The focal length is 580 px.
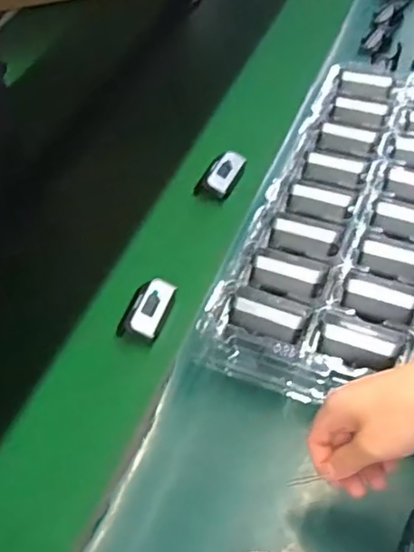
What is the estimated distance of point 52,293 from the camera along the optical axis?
35.06 inches

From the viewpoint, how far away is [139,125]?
4.286 feet

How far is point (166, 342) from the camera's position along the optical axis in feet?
2.085

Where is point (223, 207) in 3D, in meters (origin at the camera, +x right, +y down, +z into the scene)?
(0.021, -0.084, 0.778)

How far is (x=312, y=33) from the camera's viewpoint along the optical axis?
1057 mm

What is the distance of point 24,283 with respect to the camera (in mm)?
848

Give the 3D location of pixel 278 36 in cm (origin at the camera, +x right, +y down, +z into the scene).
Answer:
(12.5, -41.2, 109.2)

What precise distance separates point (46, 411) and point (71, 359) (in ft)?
0.220

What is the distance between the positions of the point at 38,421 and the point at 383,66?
0.744 meters

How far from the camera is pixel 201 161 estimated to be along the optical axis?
33.18 inches

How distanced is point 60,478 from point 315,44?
81.5 centimetres

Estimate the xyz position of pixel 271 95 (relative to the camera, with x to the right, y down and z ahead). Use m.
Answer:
(0.099, -0.271, 0.948)

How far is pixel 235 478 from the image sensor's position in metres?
0.508

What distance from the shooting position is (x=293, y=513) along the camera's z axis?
490 millimetres

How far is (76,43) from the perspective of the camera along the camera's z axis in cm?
122.2

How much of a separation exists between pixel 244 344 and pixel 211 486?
13.3 centimetres

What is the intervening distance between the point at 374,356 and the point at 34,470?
0.333 m

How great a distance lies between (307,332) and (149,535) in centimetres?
22.8
